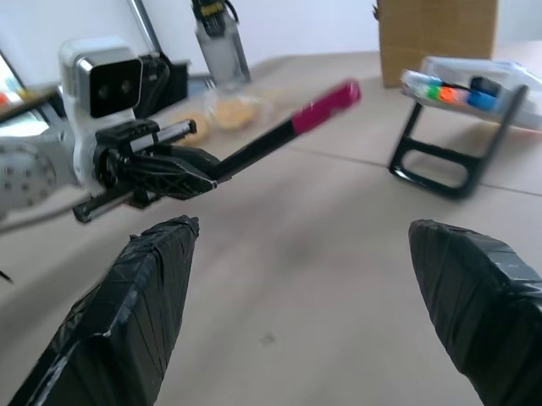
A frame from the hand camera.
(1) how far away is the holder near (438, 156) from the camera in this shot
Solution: Around 0.261 m
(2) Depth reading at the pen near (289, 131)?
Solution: Around 0.191 m
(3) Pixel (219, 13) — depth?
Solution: Around 0.615 m
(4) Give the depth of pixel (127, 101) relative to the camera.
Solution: Around 0.248 m
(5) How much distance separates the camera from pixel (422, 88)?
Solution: Around 0.258 m
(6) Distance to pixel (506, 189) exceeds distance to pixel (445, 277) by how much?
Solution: Around 0.168 m
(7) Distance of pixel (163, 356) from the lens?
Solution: Around 0.073 m
